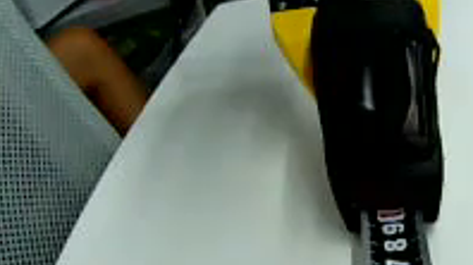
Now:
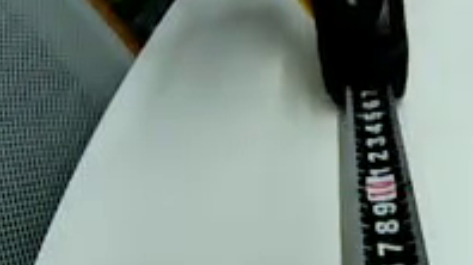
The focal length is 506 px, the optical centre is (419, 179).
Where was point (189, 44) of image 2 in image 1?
[183, 123]
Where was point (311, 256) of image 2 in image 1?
out of view
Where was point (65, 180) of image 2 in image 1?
out of view
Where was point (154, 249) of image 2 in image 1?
out of view
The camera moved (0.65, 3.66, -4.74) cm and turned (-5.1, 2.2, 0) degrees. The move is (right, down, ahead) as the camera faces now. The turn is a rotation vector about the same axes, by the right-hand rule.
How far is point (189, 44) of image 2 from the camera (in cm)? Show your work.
Match in image 1: (183, 123)
Lens distortion: too large to triangulate
Depth ≈ 32.6 cm
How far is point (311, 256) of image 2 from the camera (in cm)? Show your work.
Match in image 1: out of view, so can't triangulate
Depth ≈ 18.6 cm
